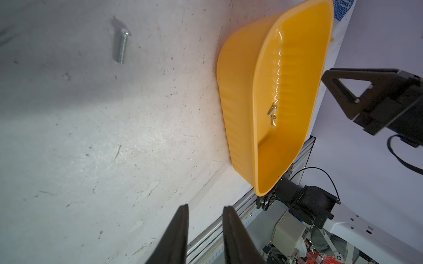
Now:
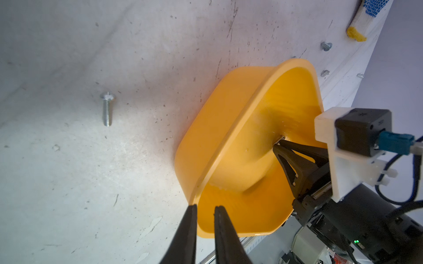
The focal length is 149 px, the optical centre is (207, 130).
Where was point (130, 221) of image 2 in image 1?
[129, 179]
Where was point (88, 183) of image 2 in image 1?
[93, 125]
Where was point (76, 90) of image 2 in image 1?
[94, 19]
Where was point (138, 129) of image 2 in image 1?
[147, 77]
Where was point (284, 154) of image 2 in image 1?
moved
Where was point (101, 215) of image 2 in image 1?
[101, 166]
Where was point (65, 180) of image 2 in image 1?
[70, 117]
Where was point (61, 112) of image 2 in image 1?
[76, 39]
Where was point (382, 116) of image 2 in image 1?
moved
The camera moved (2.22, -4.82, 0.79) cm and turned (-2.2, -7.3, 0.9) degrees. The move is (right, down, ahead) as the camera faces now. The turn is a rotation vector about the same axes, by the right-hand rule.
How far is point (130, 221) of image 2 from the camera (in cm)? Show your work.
In image 1: (129, 179)
Lens distortion: small, but non-square pixels can throw off triangulation
Estimated depth ≈ 16.0 cm
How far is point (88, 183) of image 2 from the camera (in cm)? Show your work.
In image 1: (93, 125)
Lens distortion: small
Corrected for the turn = (93, 125) rotated by (2.2, 7.3, -0.9) degrees = (120, 121)
Shift in y = 121 - 183 = -62 px
Pixels from centre = 121 - 130 = -9 px
Depth = (focal length * move down - pixels from centre * move ahead) / shift = (149 * (-4.82) - (-9) * 0.79) / (-62) = (-718.18 - (-7.11)) / (-62) = -711.07 / (-62) = 11.5 cm
